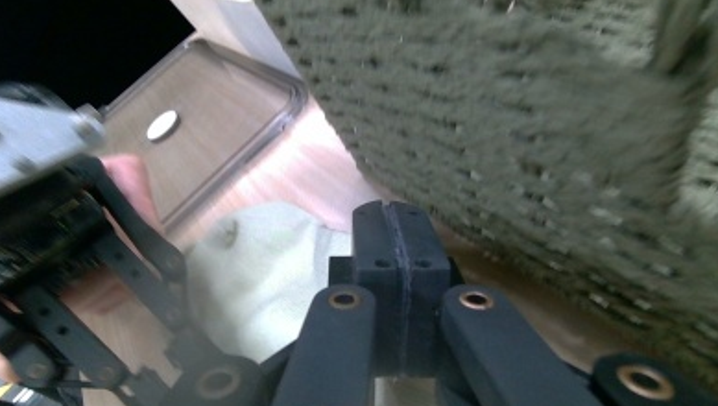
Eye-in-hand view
**Question:** the depth at the surface at (120, 333) (centimetres)? Leave out the unit.
**Answer:** 23.6

**Question:** What's the z-distance of the cloth at (255, 274) from the camera (centimetres)? Leave out the unit.
**Answer:** 20.5

**Question:** What distance is the surface at (637, 342) from the camera at (centimetres)? Leave out the unit.
**Answer:** 12.6

**Question:** From the camera's point of view, which is nearer: the surface at (598, 286) or the surface at (128, 128)?
**Answer:** surface at (598, 286)

**Question:** From this vantage point, how far off is the surface at (645, 290) (centimetres)? Leave out the unit.
**Answer:** 10.3

**Question:** What's the range from the camera to the surface at (549, 91) (centimetres)? Leave out the unit.
**Answer:** 8.0

**Question:** What's the depth of the surface at (2, 329) in this frame (centimetres)? Leave out the unit.
**Answer:** 13.9

**Question:** Find the real distance, not the image one, between the surface at (549, 91) and the cloth at (255, 274). Answer in centimetres. Leave out the unit.
**Answer:** 16.5

